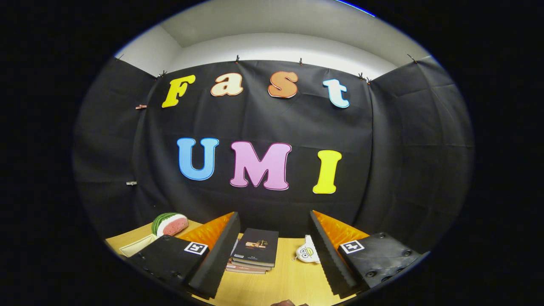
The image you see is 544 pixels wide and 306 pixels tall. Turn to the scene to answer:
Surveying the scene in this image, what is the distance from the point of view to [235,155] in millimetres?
838

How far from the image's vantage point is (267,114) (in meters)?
0.838

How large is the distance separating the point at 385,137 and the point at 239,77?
119.8 centimetres

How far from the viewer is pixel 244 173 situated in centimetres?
84.0

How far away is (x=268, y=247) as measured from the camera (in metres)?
0.475

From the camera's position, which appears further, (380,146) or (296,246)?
(380,146)

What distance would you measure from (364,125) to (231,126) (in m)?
0.954

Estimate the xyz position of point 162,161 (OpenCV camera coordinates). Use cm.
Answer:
(-89.3, 2.9, 82.8)

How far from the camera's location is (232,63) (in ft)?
2.741

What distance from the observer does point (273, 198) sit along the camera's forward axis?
84.4 cm

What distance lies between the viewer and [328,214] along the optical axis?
33.62 inches

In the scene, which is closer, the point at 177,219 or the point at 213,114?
the point at 177,219

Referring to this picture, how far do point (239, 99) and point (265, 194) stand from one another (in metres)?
0.735

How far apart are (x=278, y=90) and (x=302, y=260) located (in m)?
1.133

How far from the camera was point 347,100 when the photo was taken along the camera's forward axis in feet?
2.834

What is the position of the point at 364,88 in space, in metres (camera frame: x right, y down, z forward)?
(0.760, -0.696, 0.875)

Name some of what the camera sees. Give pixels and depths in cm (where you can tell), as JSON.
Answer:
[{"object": "watermelon-slice plush", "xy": [169, 224], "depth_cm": 51.2}, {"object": "table", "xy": [293, 280]}, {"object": "small square black-and-white marker", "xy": [196, 248], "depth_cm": 6.1}]

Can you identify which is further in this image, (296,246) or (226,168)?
(226,168)
